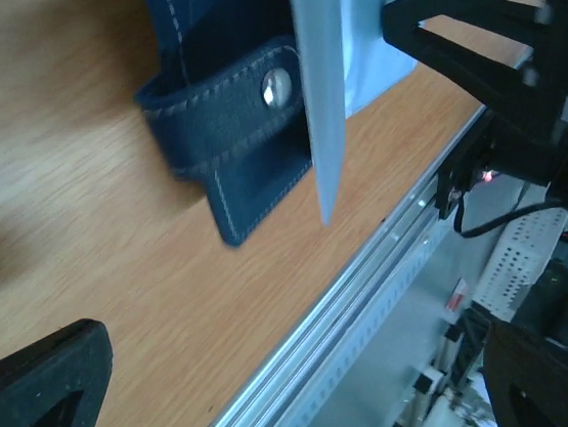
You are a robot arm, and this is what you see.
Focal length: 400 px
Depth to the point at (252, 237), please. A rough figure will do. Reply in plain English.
It's roughly 0.17 meters from the lens.
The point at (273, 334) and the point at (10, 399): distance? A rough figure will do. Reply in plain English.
Straight line: 0.17 meters.
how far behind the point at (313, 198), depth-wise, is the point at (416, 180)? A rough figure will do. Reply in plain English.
The gap is 0.10 meters.
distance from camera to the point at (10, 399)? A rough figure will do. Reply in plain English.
Close to 0.07 meters.
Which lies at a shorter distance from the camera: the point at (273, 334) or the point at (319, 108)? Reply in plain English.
The point at (319, 108) is closer.
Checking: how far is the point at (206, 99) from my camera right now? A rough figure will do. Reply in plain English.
About 0.09 meters.
